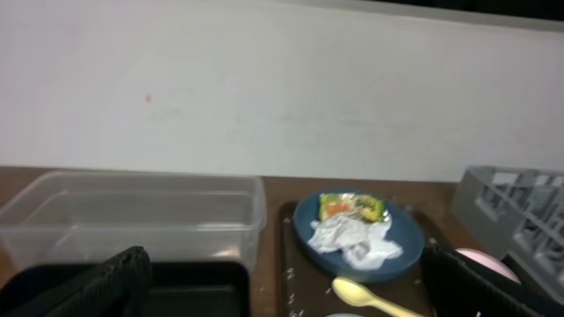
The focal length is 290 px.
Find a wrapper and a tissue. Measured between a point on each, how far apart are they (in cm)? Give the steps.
Wrapper: at (353, 209), depth ~ 50.8 cm
Tissue: at (358, 239), depth ~ 44.1 cm
Offset in the image plane ~ 3.7 cm
Depth offset = 50.8 - 44.1 = 6.7 cm
Straight-line distance = sqrt(offset in the image plane**2 + depth offset**2) = sqrt(3.7**2 + 6.7**2) = 7.7 cm
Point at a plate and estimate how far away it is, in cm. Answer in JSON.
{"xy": [407, 238], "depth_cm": 47.0}
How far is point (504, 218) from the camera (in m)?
0.469
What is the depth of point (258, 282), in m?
0.398
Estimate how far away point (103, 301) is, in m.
0.074
